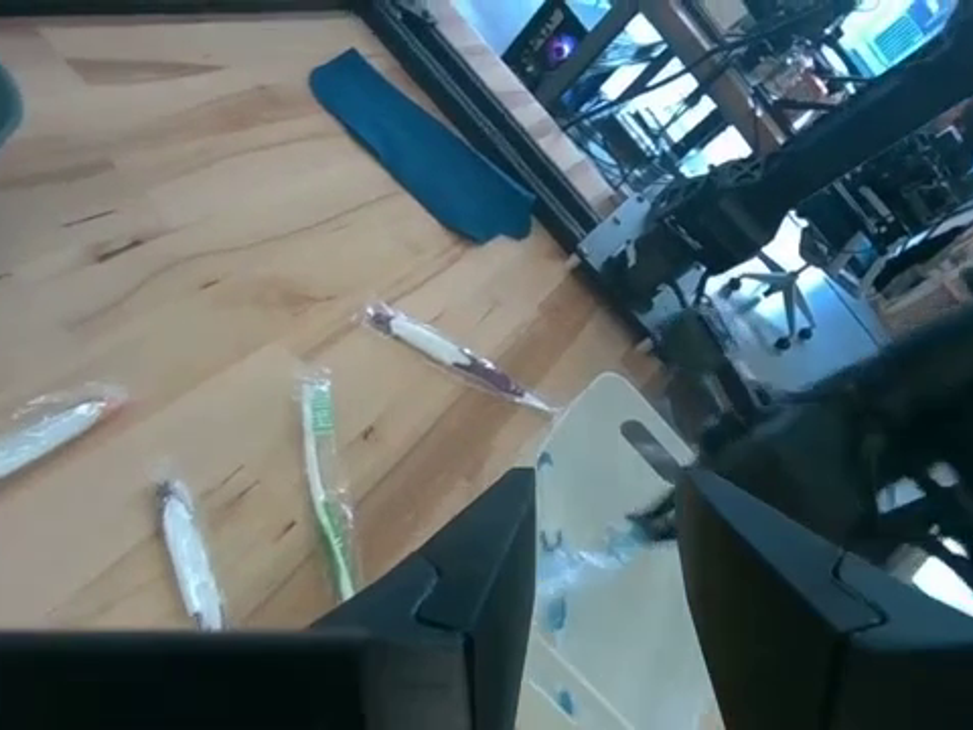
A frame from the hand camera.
- Would the left arm have the shorter reach to the white wrapped toothbrush at (189, 558), if arms stood at the photo's left and right edges?
- Yes
- Assuming x increases rightward, does the green toothbrush at (325, 489) have a larger x-coordinate than the image's centre pixel?
- No
- Splitting the image down the middle and listing items per half, on which half's list, left or right, does the white wrapped toothbrush at (189, 558) appear?
- Left
